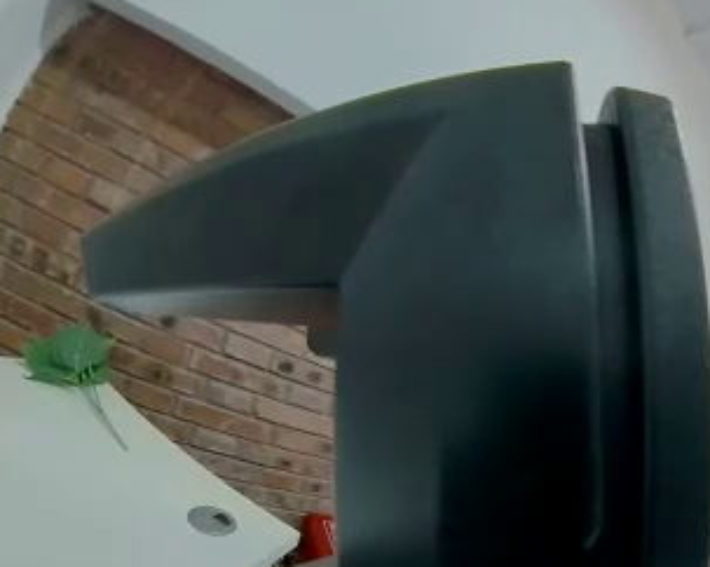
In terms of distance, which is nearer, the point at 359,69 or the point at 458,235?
the point at 458,235

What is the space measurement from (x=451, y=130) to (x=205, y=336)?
0.861m

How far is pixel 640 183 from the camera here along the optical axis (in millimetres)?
51

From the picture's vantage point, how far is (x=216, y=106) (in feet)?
2.772

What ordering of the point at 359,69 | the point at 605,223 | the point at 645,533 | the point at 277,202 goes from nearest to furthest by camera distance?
1. the point at 645,533
2. the point at 605,223
3. the point at 277,202
4. the point at 359,69

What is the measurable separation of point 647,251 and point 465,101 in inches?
1.88

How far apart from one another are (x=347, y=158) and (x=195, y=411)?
2.940 ft

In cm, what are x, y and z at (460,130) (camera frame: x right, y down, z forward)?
(1.9, -3.1, 6.9)

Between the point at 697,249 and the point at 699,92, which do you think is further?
the point at 699,92

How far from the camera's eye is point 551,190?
55 mm

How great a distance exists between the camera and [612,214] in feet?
0.175

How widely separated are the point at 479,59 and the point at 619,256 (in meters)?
1.022

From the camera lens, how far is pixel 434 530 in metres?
0.048

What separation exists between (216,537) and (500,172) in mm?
511

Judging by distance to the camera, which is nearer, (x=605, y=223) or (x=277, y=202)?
(x=605, y=223)

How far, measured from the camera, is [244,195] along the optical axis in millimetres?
98

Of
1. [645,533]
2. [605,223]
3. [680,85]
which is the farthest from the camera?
[680,85]

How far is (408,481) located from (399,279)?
35 mm

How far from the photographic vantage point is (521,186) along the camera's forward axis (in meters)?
0.058

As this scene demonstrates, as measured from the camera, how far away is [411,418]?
5.6cm

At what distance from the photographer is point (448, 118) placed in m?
0.071

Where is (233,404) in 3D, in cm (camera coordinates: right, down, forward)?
(-30.1, 27.1, 85.5)

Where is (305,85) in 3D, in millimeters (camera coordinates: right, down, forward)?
(-120, -403, 748)
